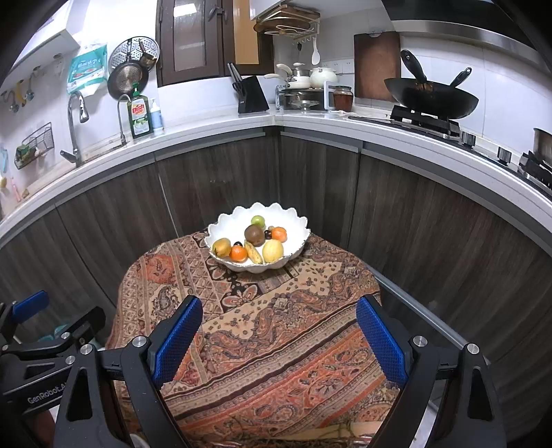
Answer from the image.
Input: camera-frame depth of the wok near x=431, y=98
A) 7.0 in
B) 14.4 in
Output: B)
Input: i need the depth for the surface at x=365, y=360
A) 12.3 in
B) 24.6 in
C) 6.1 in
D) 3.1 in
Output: A)
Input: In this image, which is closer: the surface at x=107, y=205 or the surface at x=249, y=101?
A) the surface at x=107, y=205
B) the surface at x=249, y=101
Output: A)
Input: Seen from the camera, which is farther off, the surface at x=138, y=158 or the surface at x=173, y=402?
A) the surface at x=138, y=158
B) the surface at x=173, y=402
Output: A)
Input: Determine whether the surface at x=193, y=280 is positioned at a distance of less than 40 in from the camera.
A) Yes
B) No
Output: A)
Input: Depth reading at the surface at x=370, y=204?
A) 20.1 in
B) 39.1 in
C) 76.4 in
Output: A)
